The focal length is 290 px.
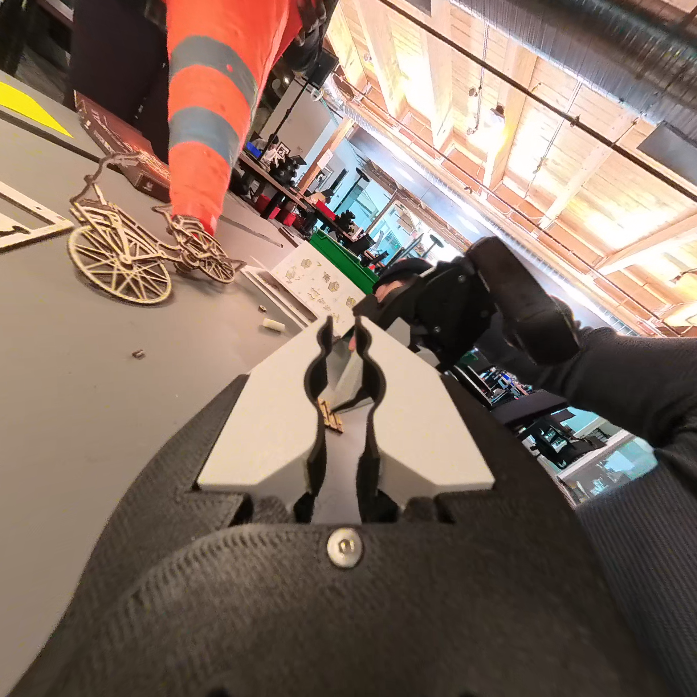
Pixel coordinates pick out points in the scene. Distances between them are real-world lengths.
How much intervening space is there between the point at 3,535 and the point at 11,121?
40.9cm

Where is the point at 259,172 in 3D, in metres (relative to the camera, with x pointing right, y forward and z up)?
(-0.828, 2.706, 1.631)

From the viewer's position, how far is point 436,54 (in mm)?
3766

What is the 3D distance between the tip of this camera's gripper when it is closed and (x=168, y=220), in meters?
0.24

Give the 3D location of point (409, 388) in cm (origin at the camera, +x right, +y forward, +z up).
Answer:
(1.9, 9.0, -1.2)

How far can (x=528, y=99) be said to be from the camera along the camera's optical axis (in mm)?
3600

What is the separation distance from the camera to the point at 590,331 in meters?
0.36

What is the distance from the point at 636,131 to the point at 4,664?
4.42m

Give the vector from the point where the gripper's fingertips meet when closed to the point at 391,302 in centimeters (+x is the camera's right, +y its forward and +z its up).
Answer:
(3.2, 6.8, 2.0)

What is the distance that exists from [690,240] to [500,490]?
4.85 meters

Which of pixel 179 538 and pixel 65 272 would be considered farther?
pixel 65 272

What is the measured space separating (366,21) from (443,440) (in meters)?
6.08

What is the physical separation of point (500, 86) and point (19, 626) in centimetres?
494.5

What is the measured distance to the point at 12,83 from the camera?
1.179 feet

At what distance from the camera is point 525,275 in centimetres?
17.6

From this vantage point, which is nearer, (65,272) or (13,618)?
(13,618)

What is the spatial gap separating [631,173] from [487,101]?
2.03 meters

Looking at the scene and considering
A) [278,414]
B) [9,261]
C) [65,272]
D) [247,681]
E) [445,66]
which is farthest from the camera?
[445,66]

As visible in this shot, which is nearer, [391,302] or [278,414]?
[278,414]

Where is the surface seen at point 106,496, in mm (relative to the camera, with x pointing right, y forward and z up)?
(-96, 116, -59)

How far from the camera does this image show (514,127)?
403.3 centimetres

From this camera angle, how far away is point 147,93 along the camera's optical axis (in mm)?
727

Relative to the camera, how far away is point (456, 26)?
3.36 meters

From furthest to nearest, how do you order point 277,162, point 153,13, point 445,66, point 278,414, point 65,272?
point 445,66
point 277,162
point 153,13
point 65,272
point 278,414

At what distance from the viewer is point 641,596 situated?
0.19 m

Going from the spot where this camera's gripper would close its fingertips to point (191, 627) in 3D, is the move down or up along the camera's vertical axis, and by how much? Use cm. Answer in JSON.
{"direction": "down", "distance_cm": 5.5}

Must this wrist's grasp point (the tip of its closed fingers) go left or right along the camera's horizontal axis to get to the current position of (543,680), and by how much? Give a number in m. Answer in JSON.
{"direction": "right", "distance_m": 0.025}
